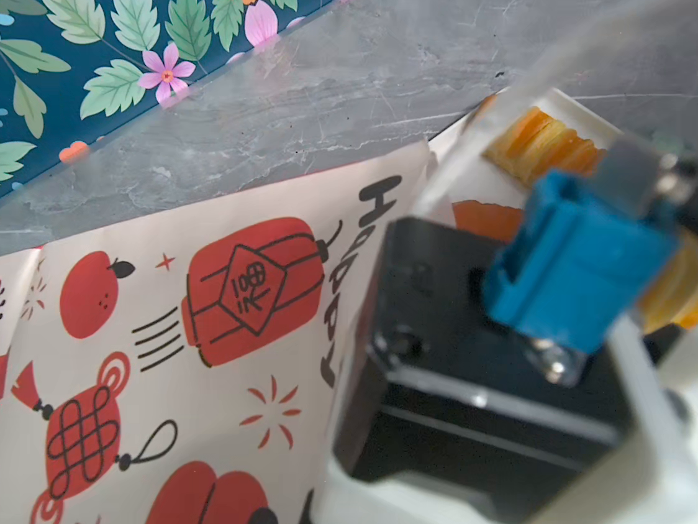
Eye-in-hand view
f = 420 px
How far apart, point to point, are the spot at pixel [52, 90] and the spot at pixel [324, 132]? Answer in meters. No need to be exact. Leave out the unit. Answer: 0.28
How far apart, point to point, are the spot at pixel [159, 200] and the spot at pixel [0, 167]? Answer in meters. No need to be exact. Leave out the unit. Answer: 0.19
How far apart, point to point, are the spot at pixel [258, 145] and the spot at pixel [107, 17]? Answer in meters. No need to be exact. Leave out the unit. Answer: 0.19
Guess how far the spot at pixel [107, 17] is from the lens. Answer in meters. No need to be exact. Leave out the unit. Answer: 0.40
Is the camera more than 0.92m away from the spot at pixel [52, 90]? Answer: No.
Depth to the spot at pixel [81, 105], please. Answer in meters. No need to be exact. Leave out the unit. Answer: 0.44
